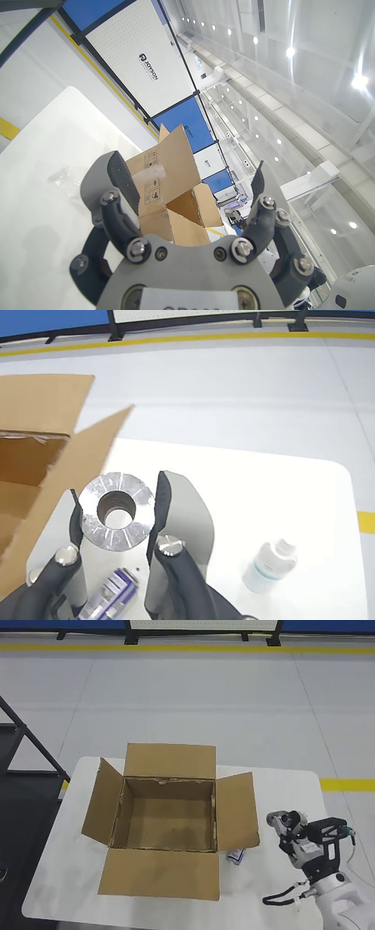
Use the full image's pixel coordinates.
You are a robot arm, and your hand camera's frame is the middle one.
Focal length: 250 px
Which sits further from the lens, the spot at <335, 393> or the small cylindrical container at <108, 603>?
spot at <335, 393>
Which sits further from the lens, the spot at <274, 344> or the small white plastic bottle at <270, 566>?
spot at <274, 344>
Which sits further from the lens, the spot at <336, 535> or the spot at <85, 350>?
spot at <85, 350>
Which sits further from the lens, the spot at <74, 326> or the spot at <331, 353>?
spot at <74, 326>
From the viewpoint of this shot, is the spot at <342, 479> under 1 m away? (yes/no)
Yes.
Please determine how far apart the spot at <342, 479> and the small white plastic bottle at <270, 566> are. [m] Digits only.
0.27
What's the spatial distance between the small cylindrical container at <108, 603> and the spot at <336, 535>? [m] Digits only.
0.35
